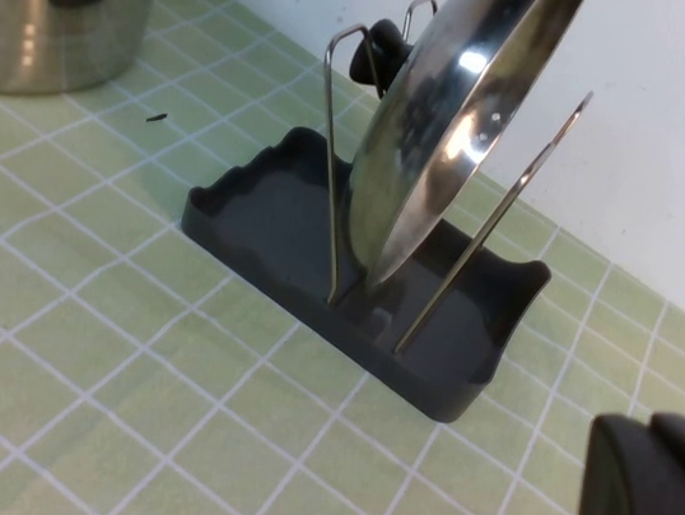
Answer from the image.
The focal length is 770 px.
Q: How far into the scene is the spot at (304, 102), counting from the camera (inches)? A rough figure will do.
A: 24 inches.
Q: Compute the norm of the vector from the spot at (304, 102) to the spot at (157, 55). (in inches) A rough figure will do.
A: 5 inches.
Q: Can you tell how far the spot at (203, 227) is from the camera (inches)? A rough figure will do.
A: 18 inches.
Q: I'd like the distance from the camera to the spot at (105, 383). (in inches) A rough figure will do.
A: 15 inches.
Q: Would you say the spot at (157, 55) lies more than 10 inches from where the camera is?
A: Yes.
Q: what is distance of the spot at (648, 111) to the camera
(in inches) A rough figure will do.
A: 21 inches.
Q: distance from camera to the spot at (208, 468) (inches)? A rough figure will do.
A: 14 inches.
